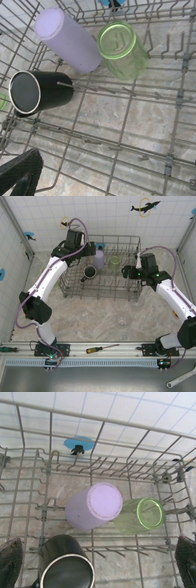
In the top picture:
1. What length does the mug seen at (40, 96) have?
Around 0.123 m long.
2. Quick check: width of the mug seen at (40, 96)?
Around 0.076 m across.
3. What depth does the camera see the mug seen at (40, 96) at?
Roughly 0.276 m from the viewpoint.
